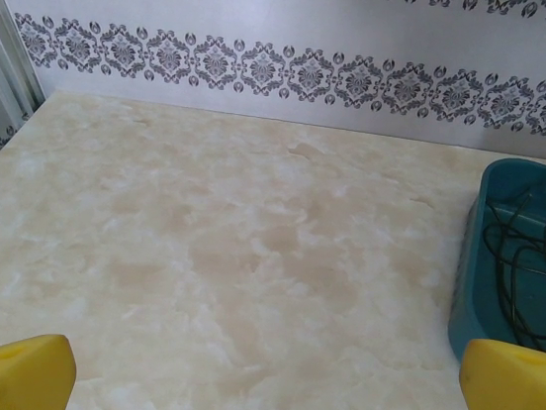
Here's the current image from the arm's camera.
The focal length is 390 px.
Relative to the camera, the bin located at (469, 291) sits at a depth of 30 cm.
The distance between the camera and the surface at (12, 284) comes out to 35 cm.
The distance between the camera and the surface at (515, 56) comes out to 44 cm.
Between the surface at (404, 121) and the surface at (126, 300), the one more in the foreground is the surface at (126, 300).
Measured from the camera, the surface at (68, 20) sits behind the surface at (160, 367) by 16 cm.
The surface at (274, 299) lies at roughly 36 cm from the camera.
